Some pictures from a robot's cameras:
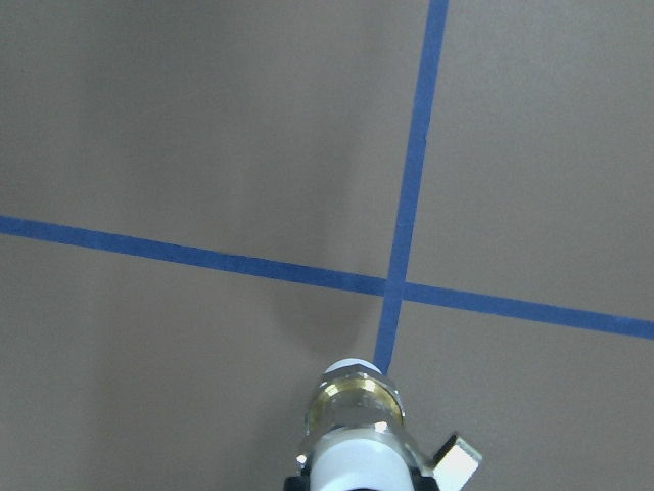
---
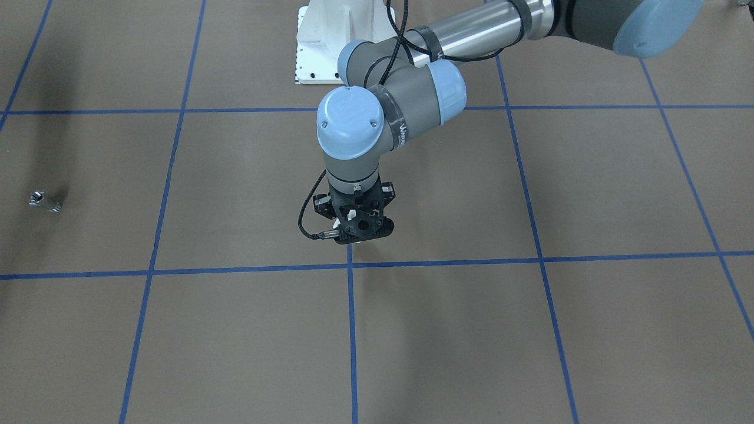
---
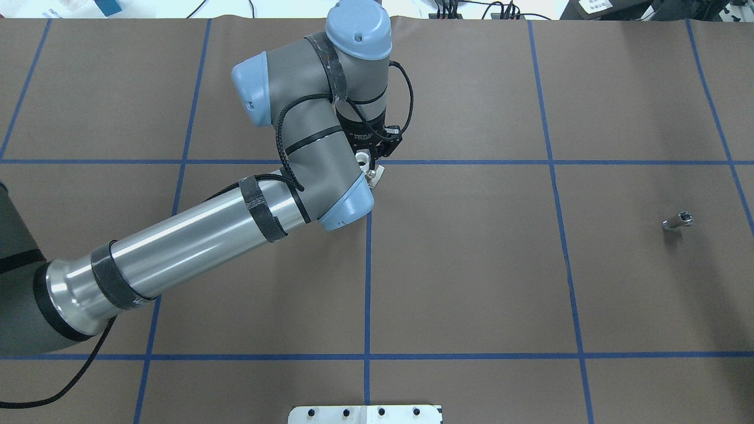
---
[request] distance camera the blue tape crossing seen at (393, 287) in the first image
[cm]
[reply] 26.0 centimetres.
